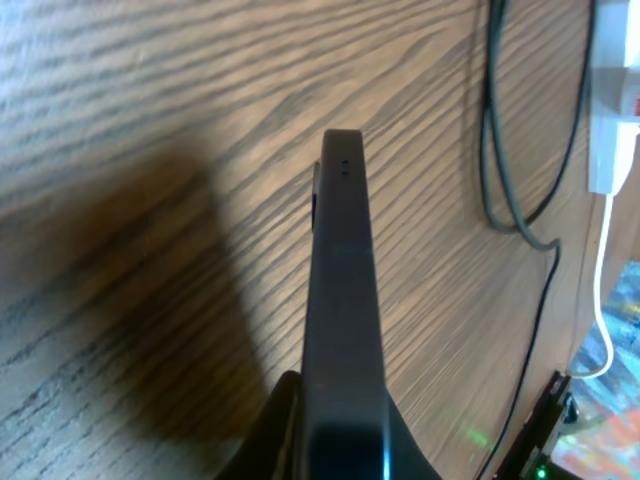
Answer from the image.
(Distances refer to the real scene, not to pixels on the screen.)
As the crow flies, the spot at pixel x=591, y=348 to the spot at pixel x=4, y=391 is 1195mm.
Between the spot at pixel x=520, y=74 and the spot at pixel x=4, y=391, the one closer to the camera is the spot at pixel x=4, y=391.
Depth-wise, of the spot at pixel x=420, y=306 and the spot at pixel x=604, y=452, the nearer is the spot at pixel x=420, y=306.
